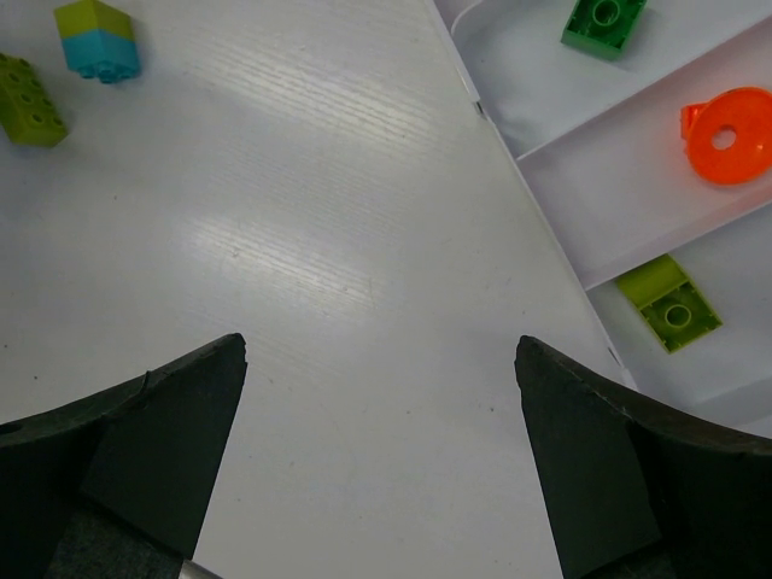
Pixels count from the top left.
After a horizontal flip (left swapped with right), which half of the image would the green brick located at (608, 22) be in, left or right?
1: right
2: left
Answer:
2
Which side edge, left or right, would the green brick located at (608, 22) leave the frame through if it took the longest horizontal path out?
1: right
2: left
Answer:
2
